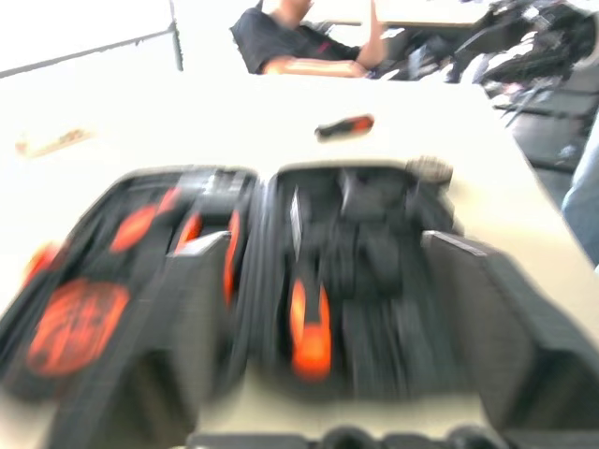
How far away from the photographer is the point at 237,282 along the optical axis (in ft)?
0.781

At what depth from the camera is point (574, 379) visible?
61mm

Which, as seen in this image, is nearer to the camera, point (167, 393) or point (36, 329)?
point (167, 393)

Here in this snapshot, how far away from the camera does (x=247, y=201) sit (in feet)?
1.043

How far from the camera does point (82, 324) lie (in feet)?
0.680

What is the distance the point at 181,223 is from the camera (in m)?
0.294

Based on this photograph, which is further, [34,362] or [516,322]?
[34,362]

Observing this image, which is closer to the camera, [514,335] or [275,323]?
[514,335]

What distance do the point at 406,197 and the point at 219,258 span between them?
10.29 inches

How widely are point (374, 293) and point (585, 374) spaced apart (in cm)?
18.2

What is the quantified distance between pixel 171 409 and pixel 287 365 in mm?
125

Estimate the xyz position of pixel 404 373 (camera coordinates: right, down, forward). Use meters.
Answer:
(0.053, 0.073, 0.184)

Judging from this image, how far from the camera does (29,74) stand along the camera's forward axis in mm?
854

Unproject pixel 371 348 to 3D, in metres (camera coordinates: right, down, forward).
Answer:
(0.040, 0.066, 0.202)

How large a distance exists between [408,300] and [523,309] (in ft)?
0.562

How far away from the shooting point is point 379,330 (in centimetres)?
21.3

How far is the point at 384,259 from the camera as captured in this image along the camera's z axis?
0.834ft
